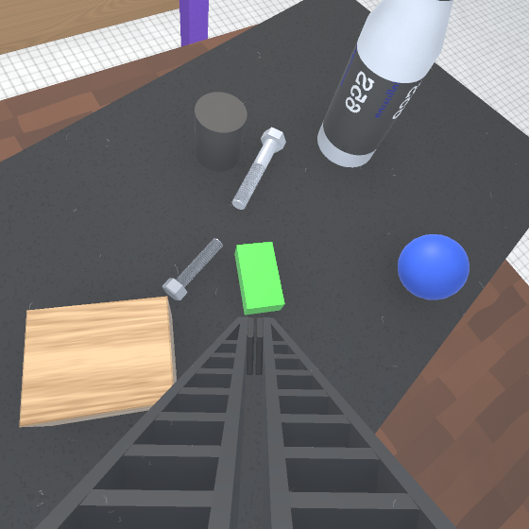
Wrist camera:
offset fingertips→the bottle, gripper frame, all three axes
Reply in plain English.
3 inches to the right, 5 inches up and 4 inches forward in the hand's frame.
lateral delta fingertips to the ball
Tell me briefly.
From here, 4 inches to the right.
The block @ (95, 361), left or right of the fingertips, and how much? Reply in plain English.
3 inches to the left to line up with the block @ (95, 361).
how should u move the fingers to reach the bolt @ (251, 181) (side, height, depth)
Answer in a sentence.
Travel 0 inches to the left, 2 inches up and 5 inches forward.
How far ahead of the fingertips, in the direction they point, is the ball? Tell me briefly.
The ball is 3 inches ahead.
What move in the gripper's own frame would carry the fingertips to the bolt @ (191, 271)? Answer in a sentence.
Head 2 inches to the left, 0 inches up and 3 inches forward.
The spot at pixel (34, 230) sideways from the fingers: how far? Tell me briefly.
From here, 5 inches to the left.
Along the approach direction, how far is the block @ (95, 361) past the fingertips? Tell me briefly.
1 inch more.
